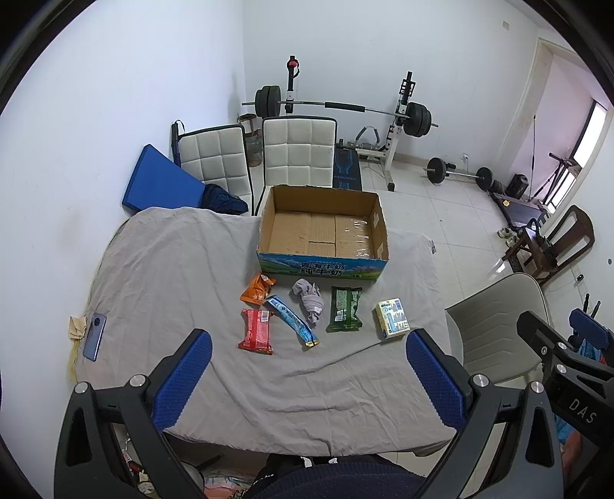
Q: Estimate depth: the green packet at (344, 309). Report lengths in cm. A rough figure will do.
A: 55 centimetres
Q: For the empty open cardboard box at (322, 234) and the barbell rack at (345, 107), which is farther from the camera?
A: the barbell rack
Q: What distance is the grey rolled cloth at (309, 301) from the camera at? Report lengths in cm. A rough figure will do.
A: 56 centimetres
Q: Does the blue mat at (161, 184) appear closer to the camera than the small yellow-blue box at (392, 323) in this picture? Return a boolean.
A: false
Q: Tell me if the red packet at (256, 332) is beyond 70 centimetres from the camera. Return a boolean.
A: false
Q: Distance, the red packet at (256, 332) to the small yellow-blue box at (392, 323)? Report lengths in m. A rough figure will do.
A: 0.32 metres
